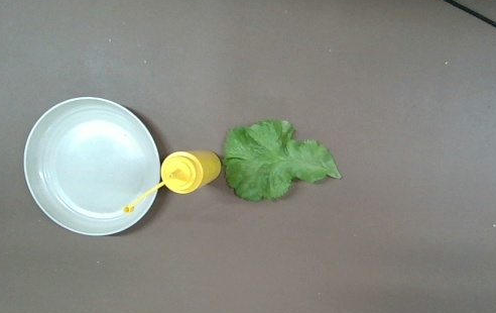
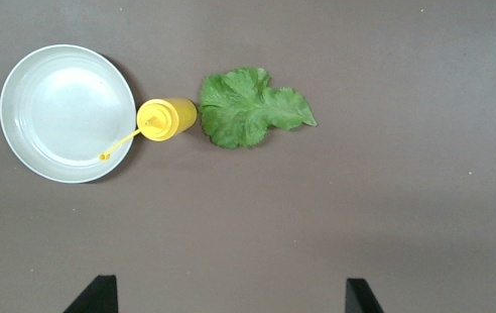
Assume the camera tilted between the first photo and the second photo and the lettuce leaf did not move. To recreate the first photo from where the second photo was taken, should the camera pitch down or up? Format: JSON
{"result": "up"}

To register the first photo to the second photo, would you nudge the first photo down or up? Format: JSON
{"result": "up"}

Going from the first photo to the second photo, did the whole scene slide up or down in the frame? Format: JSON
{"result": "up"}

